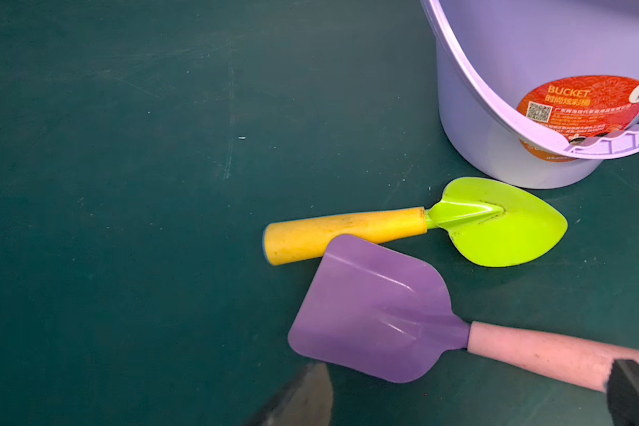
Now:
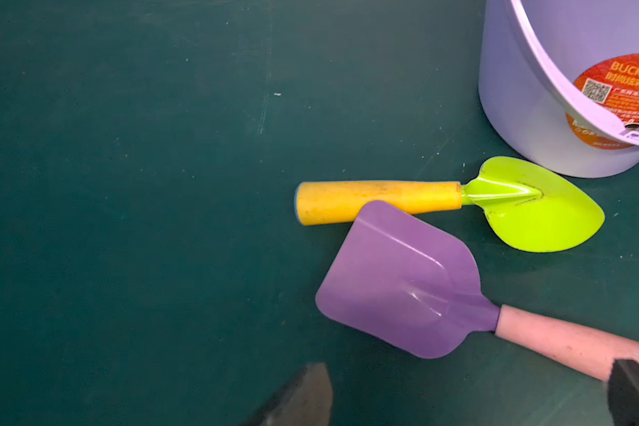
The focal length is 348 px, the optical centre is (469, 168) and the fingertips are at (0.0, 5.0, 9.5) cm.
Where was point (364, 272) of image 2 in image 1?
[336, 305]
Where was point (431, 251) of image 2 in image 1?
[400, 277]
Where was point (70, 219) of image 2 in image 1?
[37, 285]
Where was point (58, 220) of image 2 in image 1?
[24, 287]
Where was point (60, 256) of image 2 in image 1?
[29, 323]
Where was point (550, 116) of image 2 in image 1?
[504, 136]
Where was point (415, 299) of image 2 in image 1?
[388, 325]
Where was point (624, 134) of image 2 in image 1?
[569, 149]
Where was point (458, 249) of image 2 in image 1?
[427, 272]
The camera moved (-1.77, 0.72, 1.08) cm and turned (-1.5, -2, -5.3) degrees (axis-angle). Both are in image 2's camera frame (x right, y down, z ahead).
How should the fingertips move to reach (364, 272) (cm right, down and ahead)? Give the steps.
Same point in image 1: (336, 305)
Lens distortion: small
With the camera's turn undone = (336, 305) rotated by (1.5, 2, 5.3) degrees = (340, 281)
Shift in x = 340 - 364 = -24 px
Pixels from centre = 340 - 469 = -129 px
Depth = (focal length · move right - pixels from centre · move ahead) / shift = (348 · (-1.77) - (-129) · 1.08) / (-24) = (-615.96 - (-139.32)) / (-24) = -476.64 / (-24) = 19.9 cm
Right of the camera ≈ -6.0 cm
Down from the camera ≈ 5.5 cm
From the fingertips = (right, down, depth) - fingertips = (-6.0, 5.5, 19.9) - (0.0, 5.0, 9.5) = (-6.0, 0.5, 10.4) cm
Is that point where the fingertips would close? no
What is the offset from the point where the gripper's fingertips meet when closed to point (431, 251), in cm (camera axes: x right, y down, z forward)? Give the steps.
Same point in image 1: (400, 277)
Lens distortion: small
With the camera's turn undone = (400, 277) rotated by (1.5, 2, 5.3) degrees = (404, 260)
Shift in x = 404 - 431 = -27 px
Pixels from centre = 404 - 469 = -65 px
Depth = (focal length · move right - pixels from centre · move ahead) / shift = (348 · (-1.77) - (-65) · 1.08) / (-27) = (-615.96 - (-70.2)) / (-27) = -545.76 / (-27) = 20.2 cm
Right of the camera ≈ -2.2 cm
Down from the camera ≈ 4.5 cm
From the fingertips = (right, down, depth) - fingertips = (-2.2, 4.5, 20.2) - (0.0, 5.0, 9.5) = (-2.2, -0.5, 10.7) cm
Is that point where the fingertips would close? no
